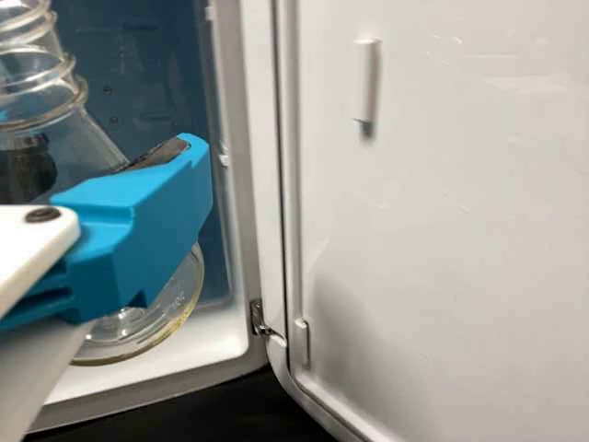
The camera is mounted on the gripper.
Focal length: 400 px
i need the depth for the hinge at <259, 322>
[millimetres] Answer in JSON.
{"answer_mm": 314}
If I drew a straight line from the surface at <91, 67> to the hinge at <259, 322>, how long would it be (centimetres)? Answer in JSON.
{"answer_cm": 30.1}
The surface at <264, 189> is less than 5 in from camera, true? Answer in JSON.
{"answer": false}
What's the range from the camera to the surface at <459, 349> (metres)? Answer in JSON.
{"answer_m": 0.188}
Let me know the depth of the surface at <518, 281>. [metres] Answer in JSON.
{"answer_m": 0.157}
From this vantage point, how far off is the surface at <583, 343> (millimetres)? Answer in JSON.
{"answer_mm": 146}
